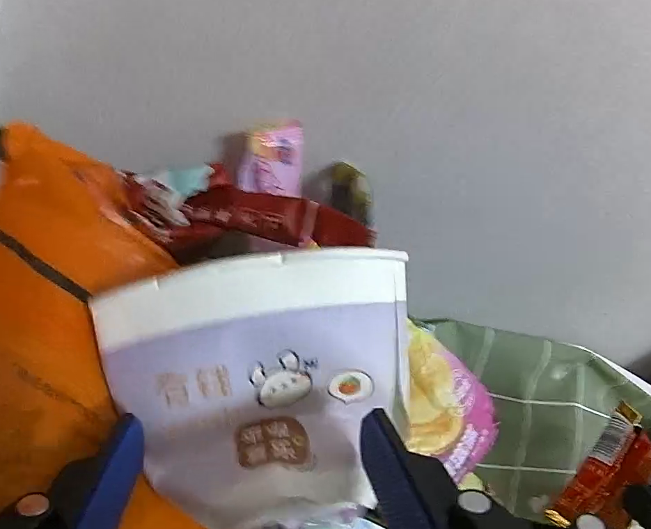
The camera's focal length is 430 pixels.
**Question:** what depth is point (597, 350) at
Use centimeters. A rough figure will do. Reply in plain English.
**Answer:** The distance between the lens and point (597, 350) is 30 cm.

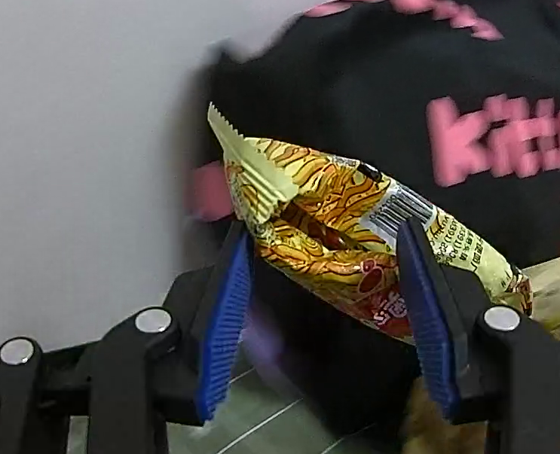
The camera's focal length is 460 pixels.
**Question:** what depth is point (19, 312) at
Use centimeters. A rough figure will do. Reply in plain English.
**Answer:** The distance between the lens and point (19, 312) is 26 cm.

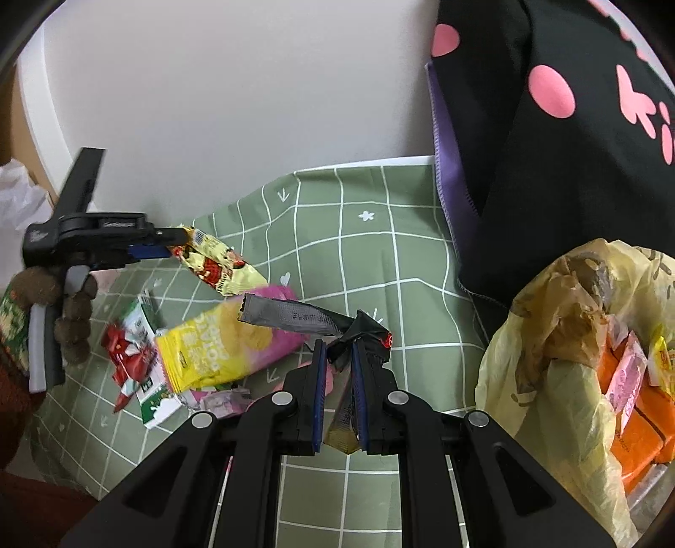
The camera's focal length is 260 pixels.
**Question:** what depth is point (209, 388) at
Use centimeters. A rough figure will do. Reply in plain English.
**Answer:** The distance between the lens and point (209, 388) is 18 cm.

